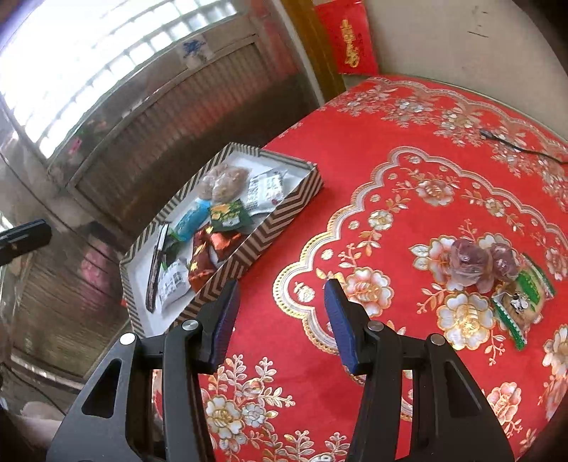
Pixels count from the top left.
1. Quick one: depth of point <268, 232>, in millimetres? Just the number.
246
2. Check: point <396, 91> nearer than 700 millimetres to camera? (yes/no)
Yes.
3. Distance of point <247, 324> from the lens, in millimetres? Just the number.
214
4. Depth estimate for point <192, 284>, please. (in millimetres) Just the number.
237
